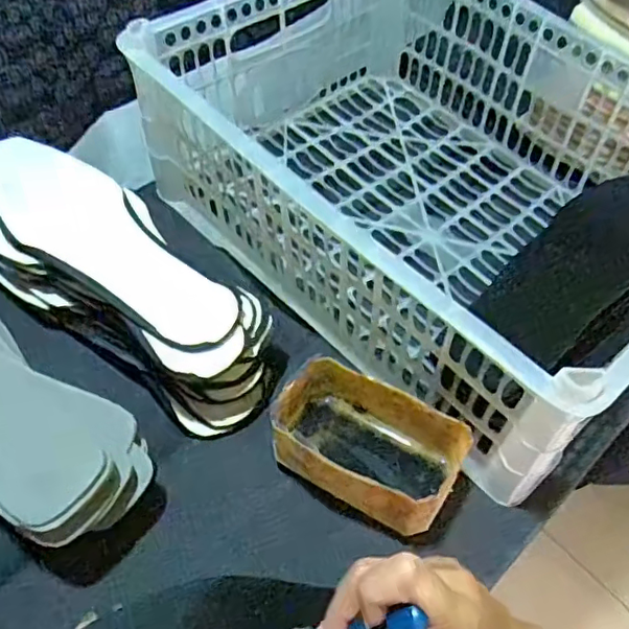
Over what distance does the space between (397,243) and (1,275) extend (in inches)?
12.82

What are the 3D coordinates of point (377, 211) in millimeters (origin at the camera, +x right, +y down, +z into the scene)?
(61, -95, 587)

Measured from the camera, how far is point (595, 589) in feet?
3.875

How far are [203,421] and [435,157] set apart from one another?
0.365 m

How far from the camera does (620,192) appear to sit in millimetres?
490

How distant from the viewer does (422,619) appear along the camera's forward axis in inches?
8.85

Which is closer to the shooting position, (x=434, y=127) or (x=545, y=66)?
(x=545, y=66)

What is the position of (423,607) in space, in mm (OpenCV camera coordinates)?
(43, 115, 222)

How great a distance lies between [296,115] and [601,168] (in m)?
0.304

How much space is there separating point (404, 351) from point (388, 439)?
0.220ft

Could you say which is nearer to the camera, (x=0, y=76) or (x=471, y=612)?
(x=471, y=612)

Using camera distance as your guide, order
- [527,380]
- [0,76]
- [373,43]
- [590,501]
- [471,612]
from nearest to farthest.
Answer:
[471,612] → [527,380] → [0,76] → [373,43] → [590,501]

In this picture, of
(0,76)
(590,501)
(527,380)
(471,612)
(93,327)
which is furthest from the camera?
(590,501)

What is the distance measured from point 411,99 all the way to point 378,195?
14.4 centimetres

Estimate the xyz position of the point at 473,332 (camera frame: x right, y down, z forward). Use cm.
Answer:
(9.0, 1.1, 33.6)

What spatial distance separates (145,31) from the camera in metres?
0.494

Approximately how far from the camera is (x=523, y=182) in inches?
23.84

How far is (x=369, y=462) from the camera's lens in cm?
44.0

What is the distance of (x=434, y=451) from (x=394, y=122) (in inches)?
15.04

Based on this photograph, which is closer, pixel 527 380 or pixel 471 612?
pixel 471 612

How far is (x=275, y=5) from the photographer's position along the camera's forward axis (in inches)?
22.21

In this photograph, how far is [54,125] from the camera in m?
0.678

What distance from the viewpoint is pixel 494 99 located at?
61.1cm
